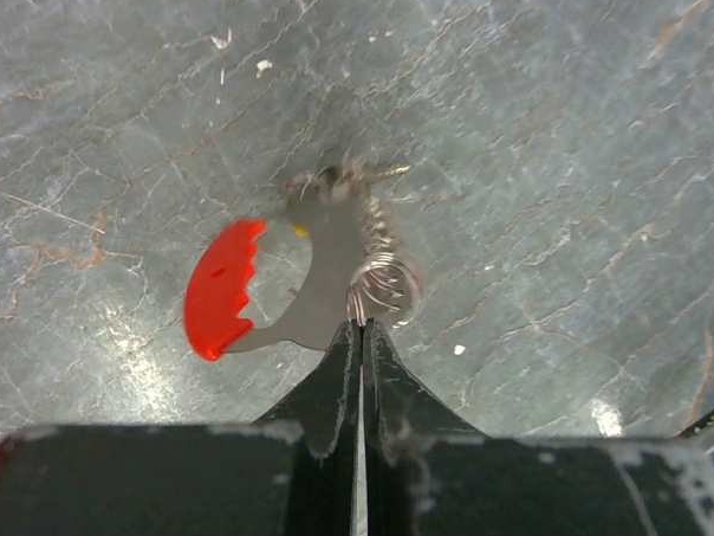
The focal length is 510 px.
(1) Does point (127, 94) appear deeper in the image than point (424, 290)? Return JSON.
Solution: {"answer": false}
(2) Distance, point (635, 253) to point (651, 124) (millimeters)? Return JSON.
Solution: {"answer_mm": 89}
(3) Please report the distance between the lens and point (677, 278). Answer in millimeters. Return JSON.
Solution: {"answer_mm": 362}
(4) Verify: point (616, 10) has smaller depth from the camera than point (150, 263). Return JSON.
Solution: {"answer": false}
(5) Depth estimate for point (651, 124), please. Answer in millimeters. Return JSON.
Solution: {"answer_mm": 345}
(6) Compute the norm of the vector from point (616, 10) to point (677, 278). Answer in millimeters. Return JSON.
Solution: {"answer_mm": 191}
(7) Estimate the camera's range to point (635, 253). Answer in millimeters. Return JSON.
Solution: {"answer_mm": 351}
